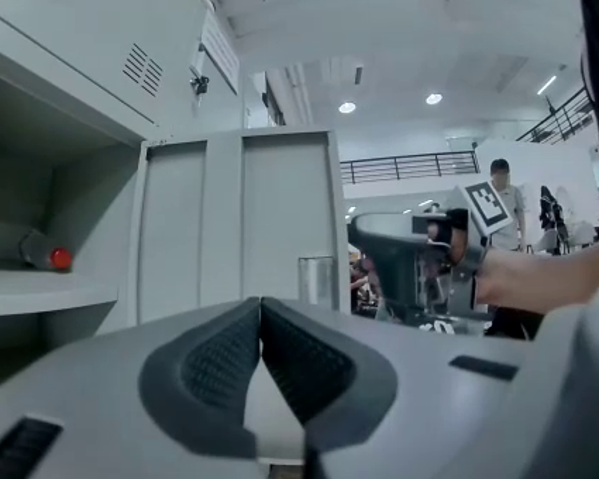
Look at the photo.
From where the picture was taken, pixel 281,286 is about 9.4 inches away.
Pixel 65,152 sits 7.8 inches from the camera.
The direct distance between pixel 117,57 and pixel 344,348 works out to 13.9 inches.
